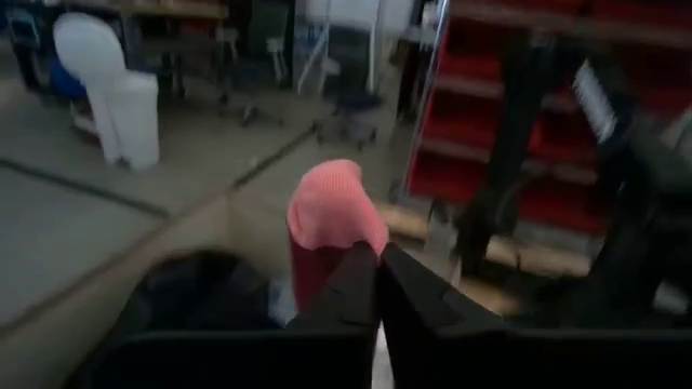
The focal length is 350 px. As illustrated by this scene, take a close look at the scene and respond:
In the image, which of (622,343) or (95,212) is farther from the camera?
(95,212)

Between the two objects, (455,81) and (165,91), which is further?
(165,91)

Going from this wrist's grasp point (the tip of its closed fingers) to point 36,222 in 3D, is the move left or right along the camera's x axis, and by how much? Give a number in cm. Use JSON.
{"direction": "left", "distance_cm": 172.5}

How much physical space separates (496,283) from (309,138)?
10.314 feet

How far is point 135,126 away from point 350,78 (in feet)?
7.557

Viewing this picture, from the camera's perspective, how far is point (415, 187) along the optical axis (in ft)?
7.213

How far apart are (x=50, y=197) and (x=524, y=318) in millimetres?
2624

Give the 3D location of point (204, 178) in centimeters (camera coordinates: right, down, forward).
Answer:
(-106.8, -14.4, 259.3)

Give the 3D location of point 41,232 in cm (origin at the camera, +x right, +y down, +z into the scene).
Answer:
(-163.0, 18.4, 183.8)

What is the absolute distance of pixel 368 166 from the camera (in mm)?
3224

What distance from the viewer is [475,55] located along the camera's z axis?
188.4 centimetres

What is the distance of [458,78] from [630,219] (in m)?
1.691

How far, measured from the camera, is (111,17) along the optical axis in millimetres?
2896

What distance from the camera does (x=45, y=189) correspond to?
2.174 m

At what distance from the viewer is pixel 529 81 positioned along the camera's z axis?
1.622ft

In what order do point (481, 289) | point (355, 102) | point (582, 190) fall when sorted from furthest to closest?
1. point (355, 102)
2. point (582, 190)
3. point (481, 289)

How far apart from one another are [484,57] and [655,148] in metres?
1.718

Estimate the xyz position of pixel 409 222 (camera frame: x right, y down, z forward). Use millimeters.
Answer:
(135, 53, 784)

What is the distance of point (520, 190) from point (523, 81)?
178 mm

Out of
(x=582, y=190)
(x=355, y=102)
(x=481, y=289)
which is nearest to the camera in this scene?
(x=481, y=289)

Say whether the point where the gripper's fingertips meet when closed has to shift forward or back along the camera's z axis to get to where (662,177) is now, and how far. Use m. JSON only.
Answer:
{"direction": "forward", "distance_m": 0.212}

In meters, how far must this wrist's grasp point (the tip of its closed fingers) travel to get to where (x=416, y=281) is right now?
0.033

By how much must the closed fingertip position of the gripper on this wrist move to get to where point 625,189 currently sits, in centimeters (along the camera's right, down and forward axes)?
(26.7, -2.8, 23.8)

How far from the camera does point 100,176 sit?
2405 mm

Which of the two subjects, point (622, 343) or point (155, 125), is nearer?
point (622, 343)

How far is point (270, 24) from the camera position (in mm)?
3885

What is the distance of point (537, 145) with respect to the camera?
1.870 metres
